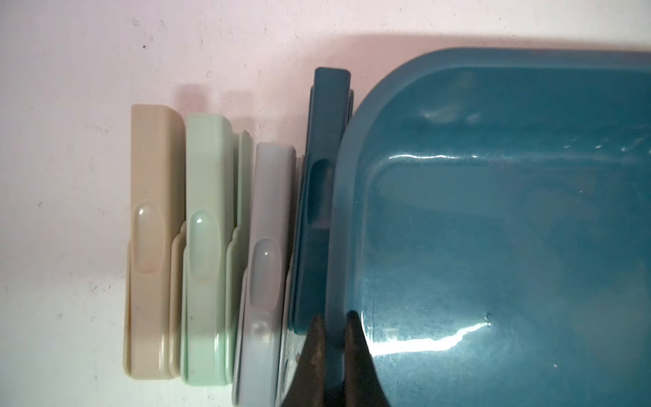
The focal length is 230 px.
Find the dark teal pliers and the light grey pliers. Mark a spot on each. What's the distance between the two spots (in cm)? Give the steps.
Dark teal pliers: at (318, 140), depth ≈ 12.2 cm
Light grey pliers: at (271, 212), depth ≈ 12.0 cm
Gap in the image plane ≈ 4.4 cm
Depth gap = 12.2 − 12.0 = 0.2 cm
Distance = √(gap in the image plane² + depth gap²) = √(4.4² + 0.2²) = 4.4 cm
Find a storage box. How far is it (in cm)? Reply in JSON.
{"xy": [493, 212], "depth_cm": 15.0}
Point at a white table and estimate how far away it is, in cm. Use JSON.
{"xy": [70, 176], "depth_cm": 14.9}
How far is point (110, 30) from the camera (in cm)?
15.3
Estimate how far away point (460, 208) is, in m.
0.149
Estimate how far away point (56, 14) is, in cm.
15.2
